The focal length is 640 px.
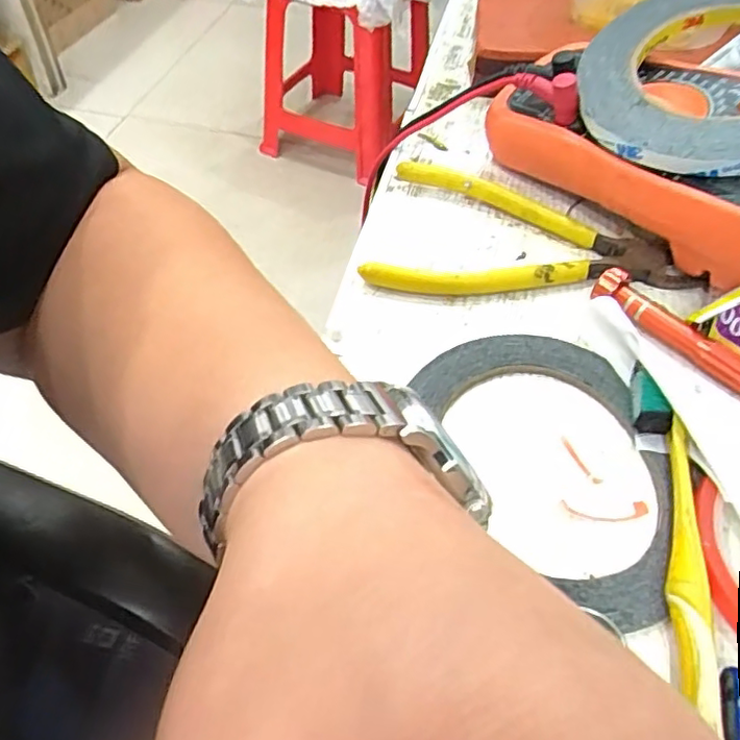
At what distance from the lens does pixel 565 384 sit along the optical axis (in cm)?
25.9

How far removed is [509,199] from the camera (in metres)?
0.324

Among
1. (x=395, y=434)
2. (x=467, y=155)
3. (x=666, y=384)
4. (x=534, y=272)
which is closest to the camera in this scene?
(x=395, y=434)

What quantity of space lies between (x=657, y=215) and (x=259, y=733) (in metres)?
0.270

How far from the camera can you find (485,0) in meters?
0.451

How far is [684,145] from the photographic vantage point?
0.875ft

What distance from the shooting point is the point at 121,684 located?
1.130 ft

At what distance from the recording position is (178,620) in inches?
12.51

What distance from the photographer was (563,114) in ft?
1.031

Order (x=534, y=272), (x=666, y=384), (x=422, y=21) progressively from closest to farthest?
(x=666, y=384) → (x=534, y=272) → (x=422, y=21)

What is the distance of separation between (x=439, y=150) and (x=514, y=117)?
0.055m

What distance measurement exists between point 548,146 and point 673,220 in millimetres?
76

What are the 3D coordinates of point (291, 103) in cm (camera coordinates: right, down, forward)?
(-24.8, -83.9, 203.2)

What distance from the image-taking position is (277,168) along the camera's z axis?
1775mm

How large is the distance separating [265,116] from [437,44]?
1401 millimetres

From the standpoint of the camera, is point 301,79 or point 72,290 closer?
point 72,290

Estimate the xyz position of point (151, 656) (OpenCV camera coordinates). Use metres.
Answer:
(-0.123, 0.161, 0.362)

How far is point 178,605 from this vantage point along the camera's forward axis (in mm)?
320

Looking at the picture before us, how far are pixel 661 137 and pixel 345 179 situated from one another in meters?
1.470

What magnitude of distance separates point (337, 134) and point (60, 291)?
5.040 ft

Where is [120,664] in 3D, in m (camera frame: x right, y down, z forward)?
(-0.136, 0.161, 0.352)

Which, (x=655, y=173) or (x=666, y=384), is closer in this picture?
(x=666, y=384)

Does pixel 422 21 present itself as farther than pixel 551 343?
Yes
